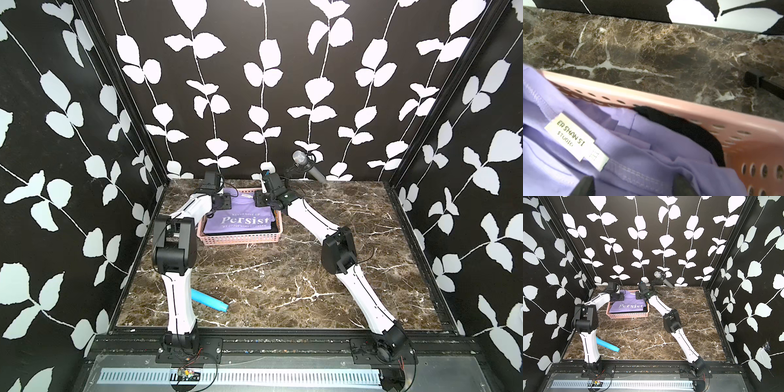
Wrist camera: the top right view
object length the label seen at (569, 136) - 2.1 inches
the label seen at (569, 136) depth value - 4.7 inches
